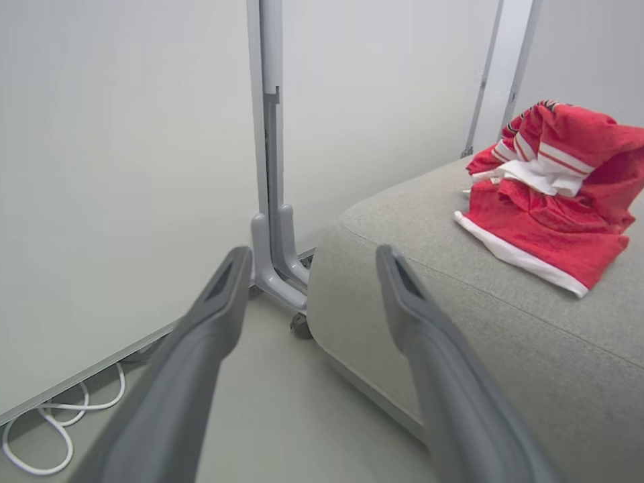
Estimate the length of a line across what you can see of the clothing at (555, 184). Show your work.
Physical size ≈ 17.3 cm
Edges: (520, 267), (588, 110)
Size in the image = √((588 - 520)² + (267 - 110)²) = 171 px
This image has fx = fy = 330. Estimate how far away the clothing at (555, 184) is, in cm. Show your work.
Depth = focal length × physical size / size in the image = 330 × 17.3 / 171 = 33.4 cm
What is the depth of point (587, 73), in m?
1.089
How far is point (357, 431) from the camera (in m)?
0.562
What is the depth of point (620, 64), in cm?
101.2
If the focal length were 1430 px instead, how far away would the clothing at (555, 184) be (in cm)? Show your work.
Depth = focal length × physical size / size in the image = 1430 × 17.3 / 171 = 144.7 cm
